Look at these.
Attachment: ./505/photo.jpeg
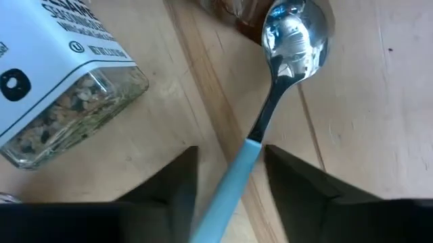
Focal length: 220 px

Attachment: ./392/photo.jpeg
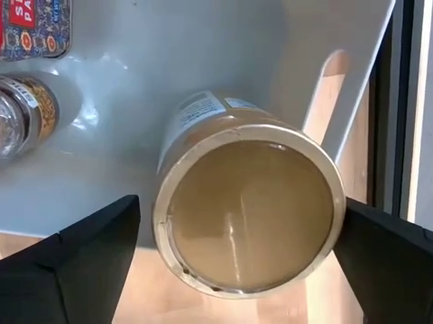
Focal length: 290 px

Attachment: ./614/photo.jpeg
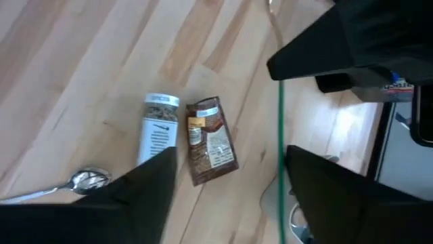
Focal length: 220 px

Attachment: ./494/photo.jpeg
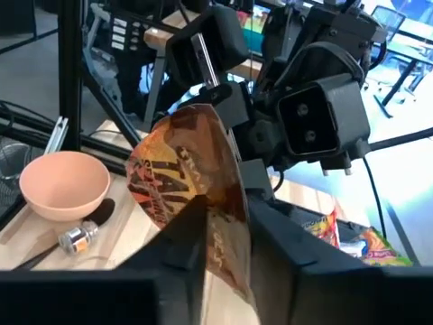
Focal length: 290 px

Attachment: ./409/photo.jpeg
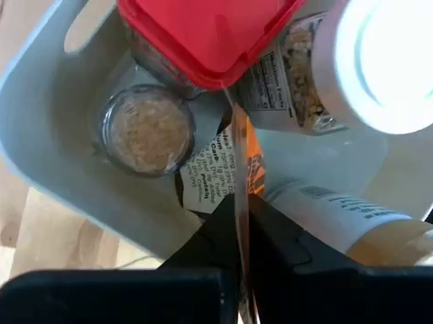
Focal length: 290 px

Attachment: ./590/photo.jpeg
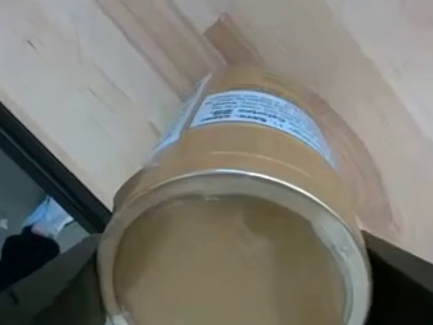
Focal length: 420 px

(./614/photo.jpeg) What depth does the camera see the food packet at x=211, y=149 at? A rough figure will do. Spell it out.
thirteen inches
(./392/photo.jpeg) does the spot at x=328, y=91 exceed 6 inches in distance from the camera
yes
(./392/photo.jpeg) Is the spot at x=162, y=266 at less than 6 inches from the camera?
no
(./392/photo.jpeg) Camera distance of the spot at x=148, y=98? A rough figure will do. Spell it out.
seven inches
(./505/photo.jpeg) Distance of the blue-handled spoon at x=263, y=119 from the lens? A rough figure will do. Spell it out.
four inches
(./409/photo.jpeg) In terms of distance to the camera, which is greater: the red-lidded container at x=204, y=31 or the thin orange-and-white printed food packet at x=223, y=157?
the thin orange-and-white printed food packet
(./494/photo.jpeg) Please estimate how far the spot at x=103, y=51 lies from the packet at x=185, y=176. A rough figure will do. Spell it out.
seventy-eight inches
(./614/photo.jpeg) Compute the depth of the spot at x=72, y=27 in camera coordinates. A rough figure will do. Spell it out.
eleven inches
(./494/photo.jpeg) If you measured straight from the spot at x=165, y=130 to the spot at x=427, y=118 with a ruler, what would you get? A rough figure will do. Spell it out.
two hundred ten inches
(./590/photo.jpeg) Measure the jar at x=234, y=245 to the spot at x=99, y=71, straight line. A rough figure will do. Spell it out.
five inches
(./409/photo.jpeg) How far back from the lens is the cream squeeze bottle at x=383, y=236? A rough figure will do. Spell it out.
four inches
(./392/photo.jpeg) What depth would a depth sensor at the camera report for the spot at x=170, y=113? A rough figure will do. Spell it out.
seven inches
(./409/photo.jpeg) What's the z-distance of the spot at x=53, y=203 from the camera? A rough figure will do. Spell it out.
seven inches
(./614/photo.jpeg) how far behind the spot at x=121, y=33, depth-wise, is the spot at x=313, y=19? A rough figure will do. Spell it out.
six inches
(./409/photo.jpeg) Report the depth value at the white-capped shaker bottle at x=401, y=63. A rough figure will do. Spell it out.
three inches
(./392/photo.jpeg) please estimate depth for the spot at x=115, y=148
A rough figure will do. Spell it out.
seven inches
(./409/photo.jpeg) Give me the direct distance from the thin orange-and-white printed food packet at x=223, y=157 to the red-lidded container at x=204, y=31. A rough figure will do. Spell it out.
two inches
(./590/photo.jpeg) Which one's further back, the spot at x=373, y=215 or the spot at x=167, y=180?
the spot at x=373, y=215
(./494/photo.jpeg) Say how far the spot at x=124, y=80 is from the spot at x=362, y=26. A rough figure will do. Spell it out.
seventy-seven inches
